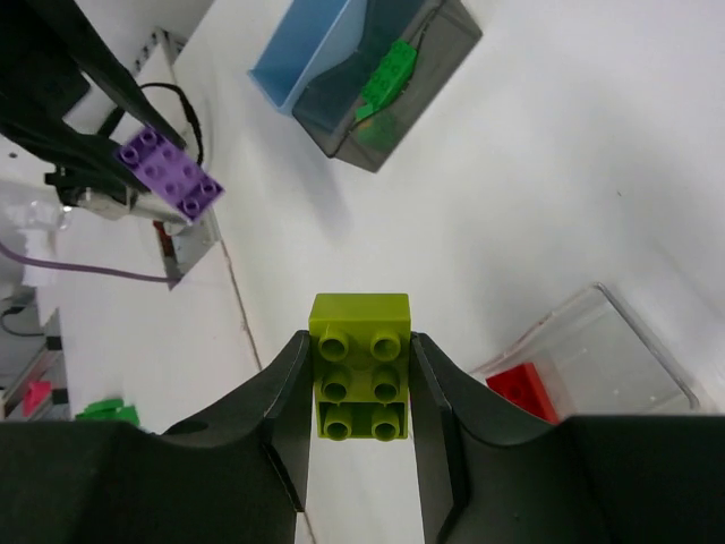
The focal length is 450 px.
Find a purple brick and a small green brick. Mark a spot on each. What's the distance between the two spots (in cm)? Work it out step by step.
Purple brick: pixel (162, 167), depth ≈ 28.2 cm
Small green brick: pixel (358, 331), depth ≈ 13.7 cm
Offset across the image ≈ 15.6 cm
Depth offset = 28.2 - 13.7 = 14.5 cm
Straight-line distance = √(offset across the image² + depth offset²) = √(15.6² + 14.5²) = 21.3 cm
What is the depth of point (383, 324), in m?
0.136
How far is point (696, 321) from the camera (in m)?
0.269
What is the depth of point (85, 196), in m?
0.497
